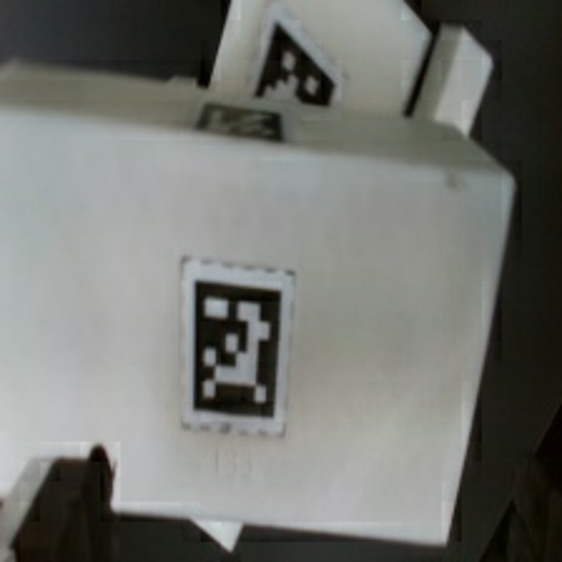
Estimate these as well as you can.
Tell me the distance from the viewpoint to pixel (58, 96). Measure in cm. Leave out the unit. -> 8.8
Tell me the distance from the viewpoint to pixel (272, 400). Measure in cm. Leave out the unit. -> 9.6
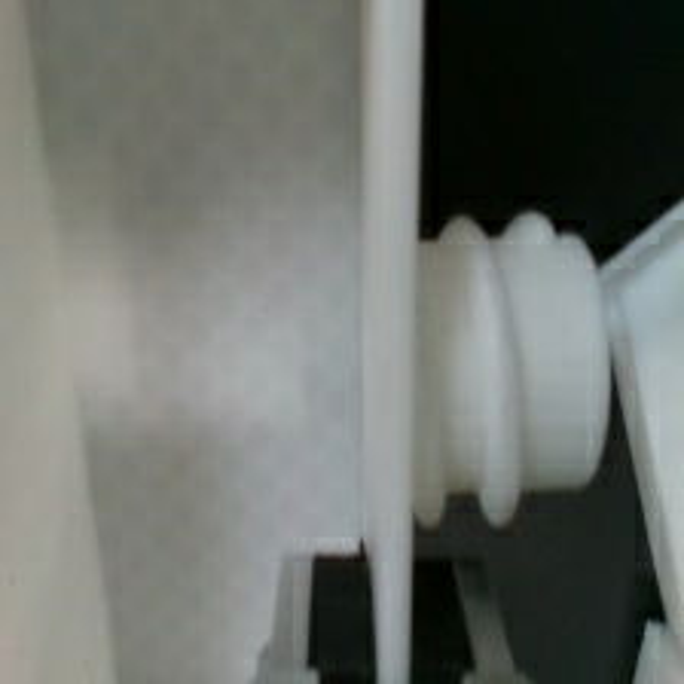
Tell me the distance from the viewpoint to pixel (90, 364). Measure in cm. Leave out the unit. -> 9.6
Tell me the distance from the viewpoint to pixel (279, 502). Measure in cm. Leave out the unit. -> 10.5
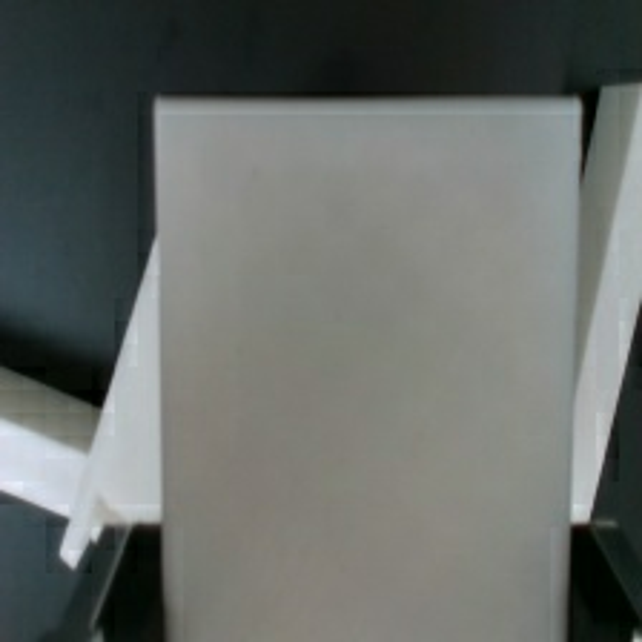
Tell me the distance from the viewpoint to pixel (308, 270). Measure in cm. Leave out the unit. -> 7.0
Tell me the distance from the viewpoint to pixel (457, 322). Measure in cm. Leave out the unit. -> 7.1
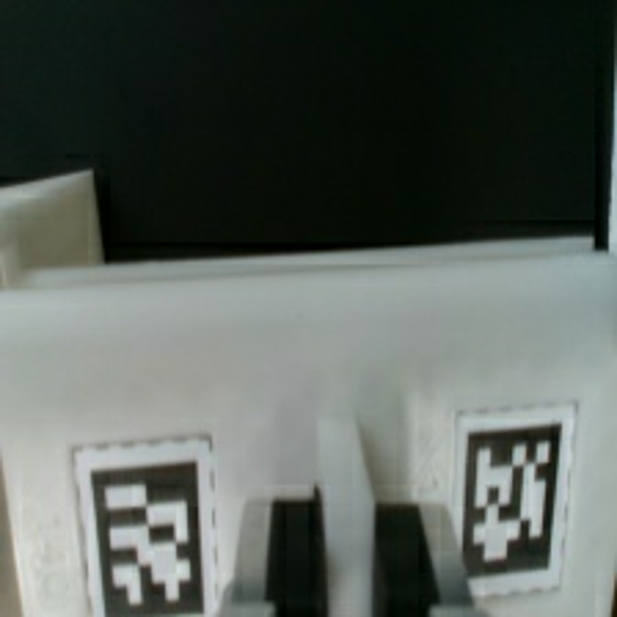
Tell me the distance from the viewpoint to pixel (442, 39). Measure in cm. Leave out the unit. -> 13.8
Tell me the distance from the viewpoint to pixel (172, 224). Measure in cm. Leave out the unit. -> 13.6
